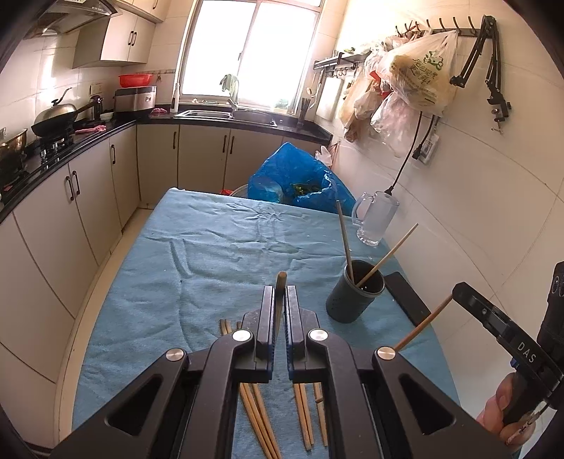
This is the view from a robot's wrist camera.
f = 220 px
| the spot at (276, 52) depth value (meters) | 1.45 |
| farthest of the spot at (119, 146) and the spot at (137, 212) | spot at (137, 212) |
| the spot at (247, 155) camera range (meters) | 1.46 |
| the spot at (232, 136) depth value (meters) | 1.36 |
| greater camera distance (the spot at (443, 105), the spot at (352, 169)) | spot at (352, 169) |
